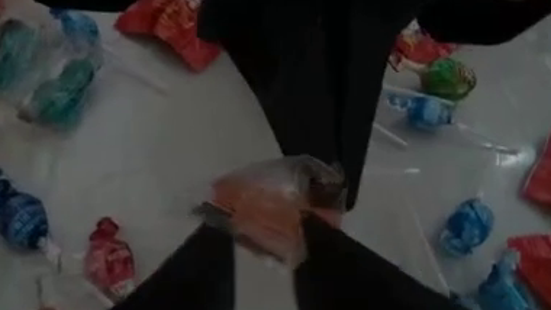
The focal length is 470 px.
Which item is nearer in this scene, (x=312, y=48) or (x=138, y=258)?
(x=312, y=48)

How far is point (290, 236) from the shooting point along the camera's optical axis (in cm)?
12.0

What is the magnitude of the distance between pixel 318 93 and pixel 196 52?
179 mm

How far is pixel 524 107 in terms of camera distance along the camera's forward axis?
0.346 metres

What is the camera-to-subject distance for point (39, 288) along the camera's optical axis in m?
0.190

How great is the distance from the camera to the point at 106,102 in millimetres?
262

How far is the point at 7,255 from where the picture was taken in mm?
195

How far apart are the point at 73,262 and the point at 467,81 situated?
0.258 m

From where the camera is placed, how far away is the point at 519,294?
0.231 metres

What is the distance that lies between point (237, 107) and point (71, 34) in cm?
10.9

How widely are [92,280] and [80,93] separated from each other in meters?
0.112

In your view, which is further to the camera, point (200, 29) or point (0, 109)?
point (0, 109)

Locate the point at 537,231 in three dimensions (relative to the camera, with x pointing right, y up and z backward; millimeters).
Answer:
(145, -42, -281)

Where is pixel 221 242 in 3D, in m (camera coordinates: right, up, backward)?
(-0.010, -0.017, -0.089)

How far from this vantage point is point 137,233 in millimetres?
219

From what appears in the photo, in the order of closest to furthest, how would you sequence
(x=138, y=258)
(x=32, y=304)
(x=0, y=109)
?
(x=32, y=304)
(x=138, y=258)
(x=0, y=109)

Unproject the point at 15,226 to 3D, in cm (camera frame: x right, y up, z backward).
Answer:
(-11.2, -3.1, -19.1)

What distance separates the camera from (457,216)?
25.6 centimetres

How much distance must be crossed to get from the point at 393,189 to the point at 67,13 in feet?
0.720

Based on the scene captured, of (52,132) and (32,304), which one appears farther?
(52,132)

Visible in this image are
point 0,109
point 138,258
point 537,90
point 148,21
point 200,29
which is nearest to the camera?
point 200,29

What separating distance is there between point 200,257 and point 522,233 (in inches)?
9.76

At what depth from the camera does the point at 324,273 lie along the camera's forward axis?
0.089 metres
